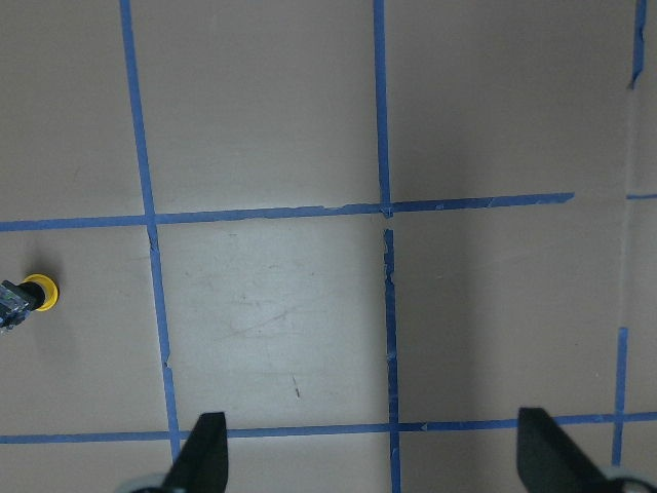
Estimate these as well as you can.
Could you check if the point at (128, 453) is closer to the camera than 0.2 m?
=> no
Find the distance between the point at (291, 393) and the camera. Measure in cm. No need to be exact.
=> Around 51 cm.
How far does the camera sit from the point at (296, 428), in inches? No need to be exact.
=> Its depth is about 21 in.
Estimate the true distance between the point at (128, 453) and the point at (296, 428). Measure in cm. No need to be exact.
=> About 19 cm apart.
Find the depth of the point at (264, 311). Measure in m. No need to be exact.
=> Looks like 0.50 m.
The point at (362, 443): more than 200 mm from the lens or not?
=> yes
